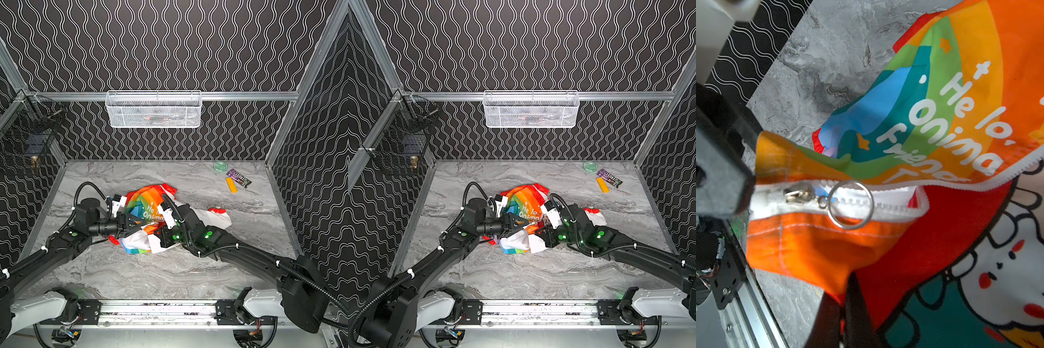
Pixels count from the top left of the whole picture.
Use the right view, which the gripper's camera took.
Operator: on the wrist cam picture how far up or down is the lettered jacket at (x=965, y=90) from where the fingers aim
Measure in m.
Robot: 0.067 meters up
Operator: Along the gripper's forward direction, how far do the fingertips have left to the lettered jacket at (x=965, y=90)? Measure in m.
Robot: 0.132 meters
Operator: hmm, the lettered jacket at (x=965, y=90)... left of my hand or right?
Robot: right
